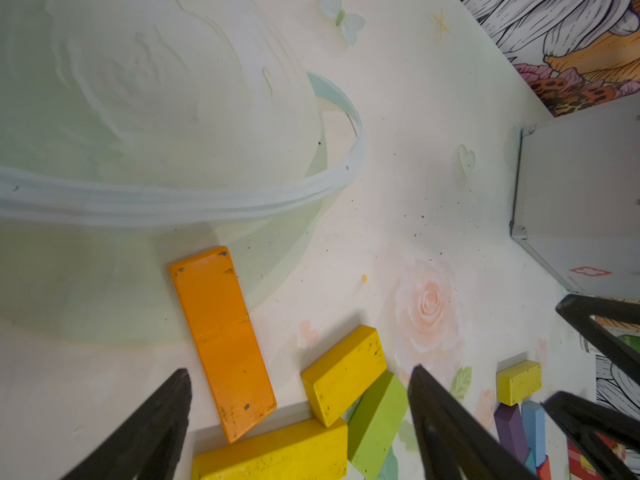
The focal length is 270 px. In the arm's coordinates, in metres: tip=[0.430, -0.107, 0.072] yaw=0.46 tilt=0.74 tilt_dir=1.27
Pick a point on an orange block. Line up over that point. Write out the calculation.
Orange block: at (203, 275)
Spot straight below the gripper: (245, 337)
Gap right in the image ~ -0.021 m
Gap up in the image ~ 0.032 m
Image right, in the arm's axes = (cos(yaw), sin(yaw)) = (cos(0.46), sin(0.46)) = (0.896, 0.444)
Image up, in the arm's axes = (-sin(yaw), cos(yaw)) = (-0.444, 0.896)
Move = gap right * image right + gap up * image up = -0.021 * (0.896, 0.444) + 0.032 * (-0.444, 0.896) = (-0.033, 0.019) m
Target = tip + move = (0.430, -0.107) + (-0.033, 0.019) = (0.397, -0.088) m
Distance to move = sqrt((-0.033)**2 + 0.019**2) = 0.038 m
Already lined up (within 0.02 m)? 0.038 >= 0.02, so no
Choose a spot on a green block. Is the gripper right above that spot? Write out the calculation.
Green block: at (379, 414)
Spot straight below the gripper: (245, 337)
Gap right in the image ~ 0.103 m
Gap up in the image ~ -0.070 m
Image right, in the arm's axes = (cos(yaw), sin(yaw)) = (cos(0.46), sin(0.46)) = (0.896, 0.444)
Image up, in the arm's axes = (-sin(yaw), cos(yaw)) = (-0.444, 0.896)
Move = gap right * image right + gap up * image up = 0.103 * (0.896, 0.444) + (-0.070) * (-0.444, 0.896) = (0.123, -0.017) m
Target = tip + move = (0.430, -0.107) + (0.123, -0.017) = (0.553, -0.124) m
Distance to move = sqrt(0.123**2 + (-0.017)**2) = 0.124 m
Lined up (within 0.02 m)? 0.124 >= 0.02, so no
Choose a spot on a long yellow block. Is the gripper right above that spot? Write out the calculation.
Long yellow block: at (518, 381)
Spot straight below the gripper: (245, 337)
Gap right in the image ~ 0.330 m
Gap up in the image ~ -0.103 m
Image right, in the arm's axes = (cos(yaw), sin(yaw)) = (cos(0.46), sin(0.46)) = (0.896, 0.444)
Image up, in the arm's axes = (-sin(yaw), cos(yaw)) = (-0.444, 0.896)
Move = gap right * image right + gap up * image up = 0.330 * (0.896, 0.444) + (-0.103) * (-0.444, 0.896) = (0.341, 0.054) m
Target = tip + move = (0.430, -0.107) + (0.341, 0.054) = (0.771, -0.053) m
Distance to move = sqrt(0.341**2 + 0.054**2) = 0.345 m
Lined up (within 0.02 m)? 0.345 >= 0.02, so no
